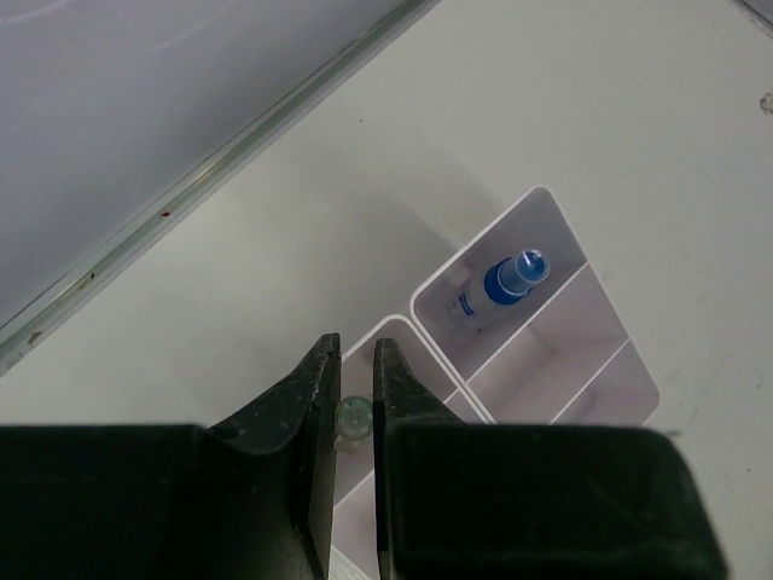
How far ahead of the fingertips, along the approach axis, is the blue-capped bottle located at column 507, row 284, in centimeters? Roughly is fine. 7
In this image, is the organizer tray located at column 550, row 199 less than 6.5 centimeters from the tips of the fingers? nope
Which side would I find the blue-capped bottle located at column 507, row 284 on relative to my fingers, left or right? right
